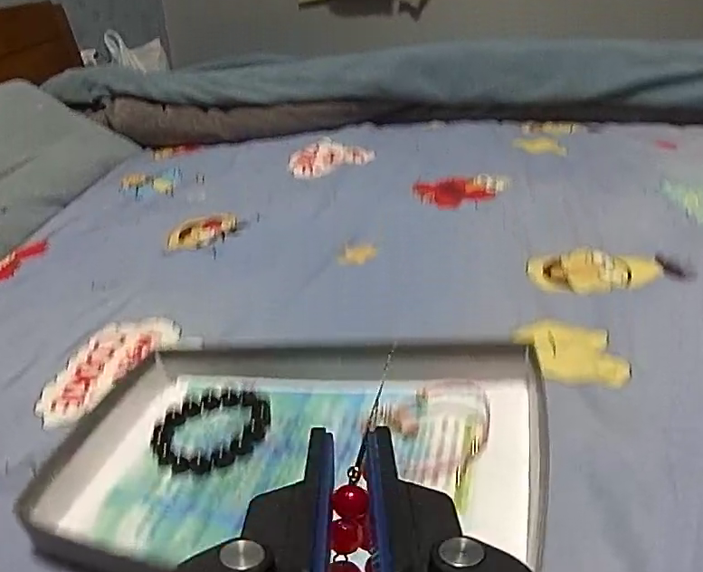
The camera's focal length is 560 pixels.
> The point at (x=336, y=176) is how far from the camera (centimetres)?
85.5cm
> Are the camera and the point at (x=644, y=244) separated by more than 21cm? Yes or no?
yes
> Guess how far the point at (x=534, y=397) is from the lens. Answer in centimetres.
31.4cm
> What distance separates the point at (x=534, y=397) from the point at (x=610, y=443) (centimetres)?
5.5cm
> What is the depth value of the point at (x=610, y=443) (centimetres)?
29.6cm
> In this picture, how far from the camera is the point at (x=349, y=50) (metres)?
2.172m
